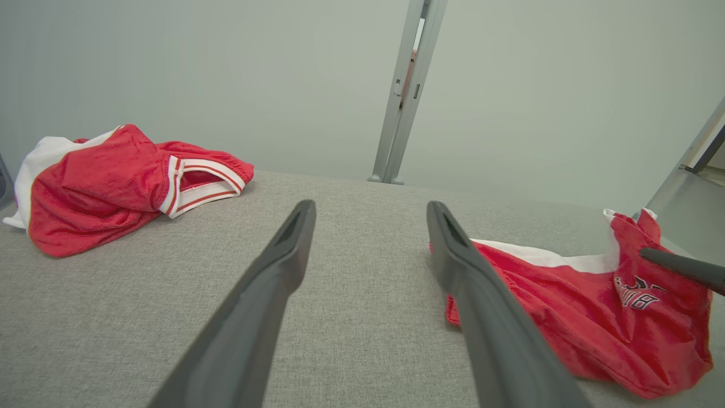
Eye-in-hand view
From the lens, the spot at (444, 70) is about 665 mm away.
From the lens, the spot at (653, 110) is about 776 mm away.
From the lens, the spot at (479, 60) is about 661 mm away.
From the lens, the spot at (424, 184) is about 823 mm away.
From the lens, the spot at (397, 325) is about 231 mm away.
